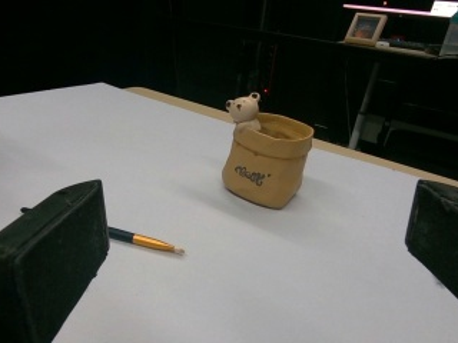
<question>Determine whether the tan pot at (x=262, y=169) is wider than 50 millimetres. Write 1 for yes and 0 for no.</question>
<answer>1</answer>
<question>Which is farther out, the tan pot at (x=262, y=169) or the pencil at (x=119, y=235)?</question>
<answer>the tan pot</answer>
